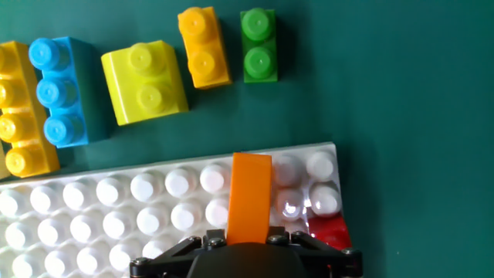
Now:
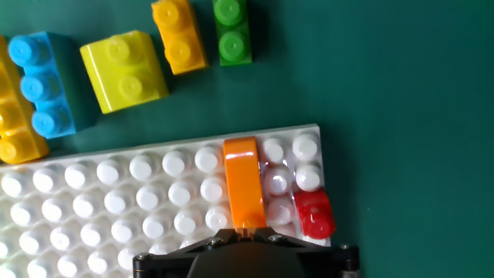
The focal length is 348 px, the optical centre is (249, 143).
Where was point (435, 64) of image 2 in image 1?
[473, 93]
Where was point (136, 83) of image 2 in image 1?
[155, 94]
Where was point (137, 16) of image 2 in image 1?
[163, 28]
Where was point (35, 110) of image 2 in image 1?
[48, 116]
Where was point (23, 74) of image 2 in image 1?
[41, 78]
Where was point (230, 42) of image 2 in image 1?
[256, 58]
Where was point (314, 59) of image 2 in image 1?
[343, 80]
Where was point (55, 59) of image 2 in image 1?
[75, 64]
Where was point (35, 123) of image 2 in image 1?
[47, 130]
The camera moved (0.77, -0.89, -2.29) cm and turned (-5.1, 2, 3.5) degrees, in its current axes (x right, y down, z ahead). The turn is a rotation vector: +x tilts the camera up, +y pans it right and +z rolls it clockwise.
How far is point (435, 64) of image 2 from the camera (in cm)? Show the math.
Same point in image 1: (473, 93)
Lens distortion: small
Corrected for the turn = (473, 93) rotated by (5.1, -2, -3.5) degrees = (456, 49)
Shift in x = 456 - 435 = 21 px
Pixels from centre = 456 - 249 = 207 px
Depth = (focal length * move right - pixels from centre * move ahead) / shift = (348 * 0.77 - 207 * (-2.29)) / 21 = (267.96 - (-474.03)) / 21 = 741.99 / 21 = 35.3 cm
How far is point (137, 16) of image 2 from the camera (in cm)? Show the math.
Same point in image 1: (163, 28)
Lens distortion: small
Corrected for the turn = (163, 28) rotated by (5.1, -2, -3.5) degrees = (139, -3)
Shift in y = -3 - 16 = -19 px
Pixels from centre = -3 - 143 = -146 px
Depth = (focal length * move down - pixels from centre * move ahead) / shift = (348 * (-0.89) - (-146) * (-2.29)) / (-19) = (-309.72 - 334.34) / (-19) = -644.06 / (-19) = 33.9 cm
